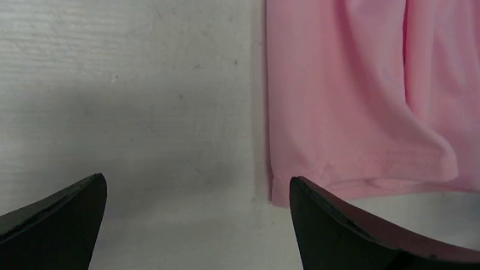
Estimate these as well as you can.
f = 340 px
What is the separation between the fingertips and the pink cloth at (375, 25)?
Looks like 6.0 in.
